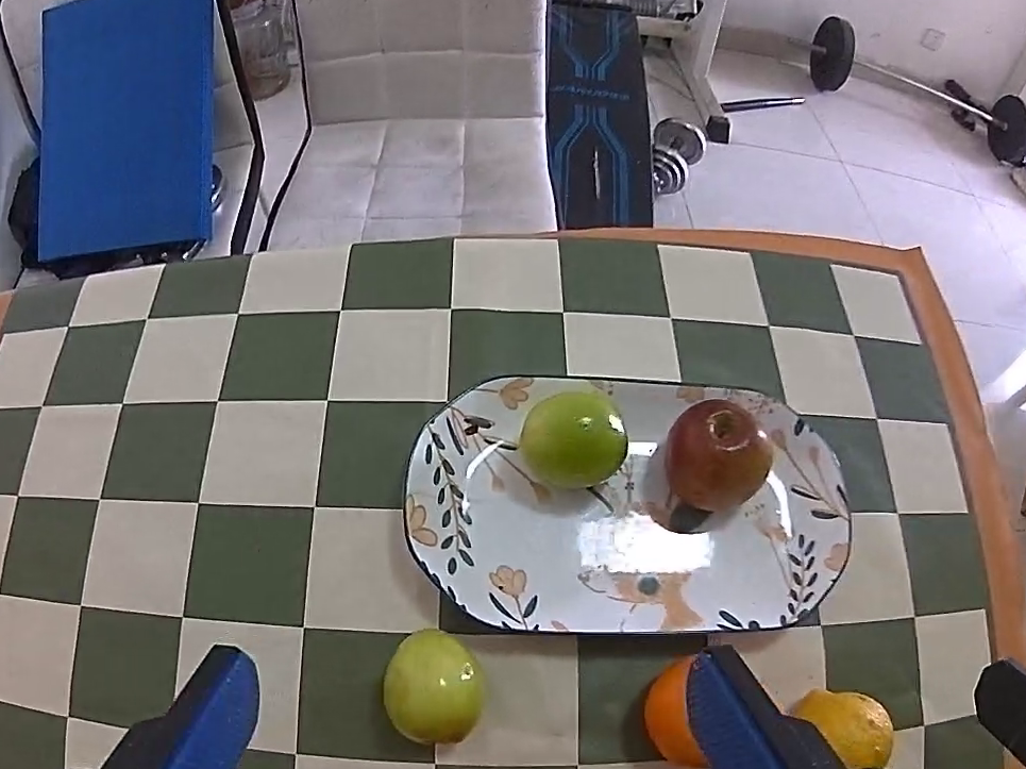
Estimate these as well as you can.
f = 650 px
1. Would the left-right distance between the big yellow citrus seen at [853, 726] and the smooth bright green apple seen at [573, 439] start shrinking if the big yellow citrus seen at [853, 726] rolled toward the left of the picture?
yes
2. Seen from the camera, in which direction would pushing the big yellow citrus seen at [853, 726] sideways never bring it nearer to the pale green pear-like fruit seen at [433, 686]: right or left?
right
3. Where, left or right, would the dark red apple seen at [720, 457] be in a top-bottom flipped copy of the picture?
right
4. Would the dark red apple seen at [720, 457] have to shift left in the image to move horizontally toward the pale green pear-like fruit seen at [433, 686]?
yes
